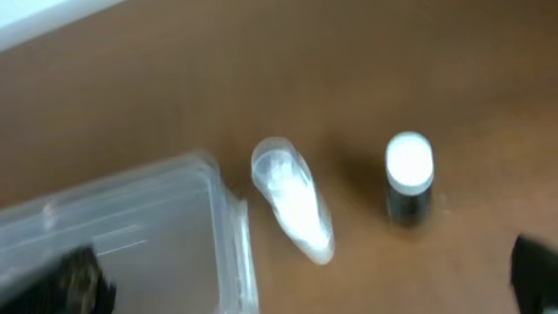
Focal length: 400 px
### Determine the physical width of the white cap at <408, 152>. Answer in millimeters. Format: JSON
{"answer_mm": 30}

### length the white cap at <408, 152> please
Answer in millimeters. Format: JSON
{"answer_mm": 42}

### How far is the white cap at <408, 152> from where the picture was taken (millimeters)? Format: JSON
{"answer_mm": 263}

